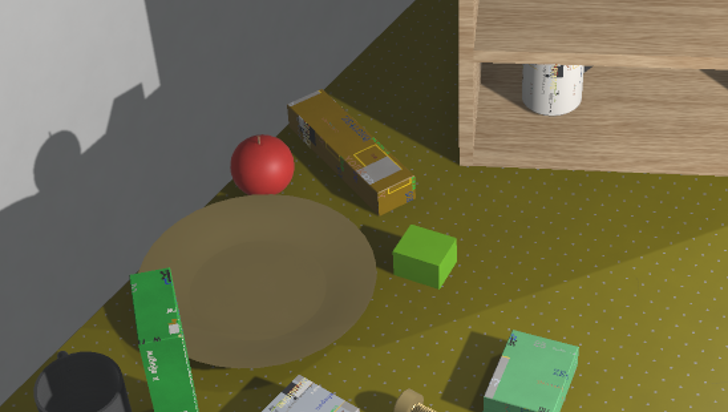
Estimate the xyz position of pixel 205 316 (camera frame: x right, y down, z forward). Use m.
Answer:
(-0.165, 0.115, 1.460)

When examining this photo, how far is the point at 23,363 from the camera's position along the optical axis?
6.436ft

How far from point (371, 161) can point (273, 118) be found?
763 mm

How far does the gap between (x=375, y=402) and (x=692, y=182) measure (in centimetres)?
46.3

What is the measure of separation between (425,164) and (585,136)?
0.605 ft

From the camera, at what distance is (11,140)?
177.8cm

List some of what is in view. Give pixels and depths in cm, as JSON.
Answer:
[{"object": "box", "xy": [351, 152], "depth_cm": 159.1}]

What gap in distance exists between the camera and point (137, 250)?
2.11 m

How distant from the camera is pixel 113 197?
2.01 meters

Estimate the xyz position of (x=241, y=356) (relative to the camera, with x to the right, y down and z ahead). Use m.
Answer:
(-0.122, 0.150, 1.402)

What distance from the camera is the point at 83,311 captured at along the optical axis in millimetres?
2043

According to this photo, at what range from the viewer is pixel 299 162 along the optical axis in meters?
1.64

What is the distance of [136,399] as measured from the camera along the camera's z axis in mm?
1389

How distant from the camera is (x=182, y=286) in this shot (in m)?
1.49
